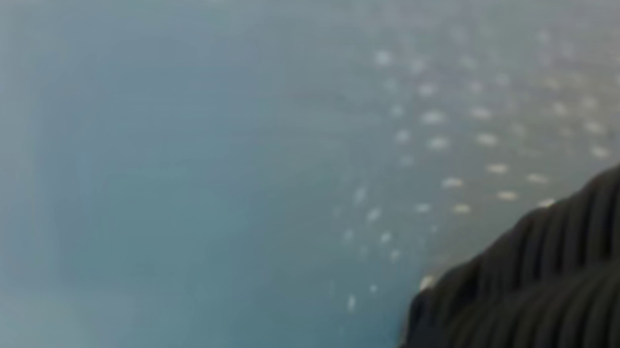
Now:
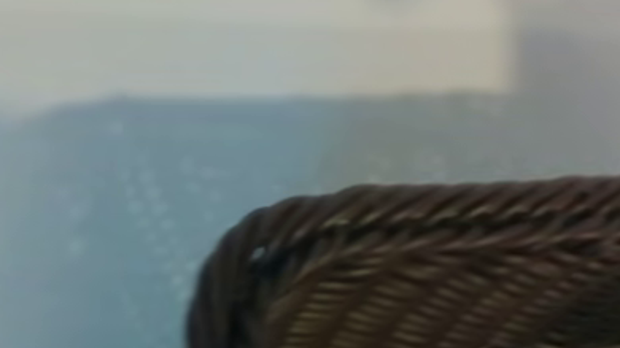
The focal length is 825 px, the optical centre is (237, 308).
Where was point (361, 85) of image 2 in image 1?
out of view
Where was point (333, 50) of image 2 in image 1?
out of view
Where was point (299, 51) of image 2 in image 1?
out of view
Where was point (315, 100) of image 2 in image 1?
out of view
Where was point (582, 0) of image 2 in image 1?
out of view
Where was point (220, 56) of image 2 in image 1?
out of view
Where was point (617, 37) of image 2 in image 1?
out of view
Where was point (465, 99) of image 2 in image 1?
out of view
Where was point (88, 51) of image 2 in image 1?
out of view
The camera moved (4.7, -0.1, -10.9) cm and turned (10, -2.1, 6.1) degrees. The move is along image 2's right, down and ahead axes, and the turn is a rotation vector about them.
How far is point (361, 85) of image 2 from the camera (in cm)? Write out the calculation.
Same point in image 1: out of view, so can't triangulate
Depth ≈ 38.2 cm
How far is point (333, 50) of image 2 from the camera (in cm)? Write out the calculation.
Same point in image 1: out of view, so can't triangulate
Depth ≈ 37.9 cm
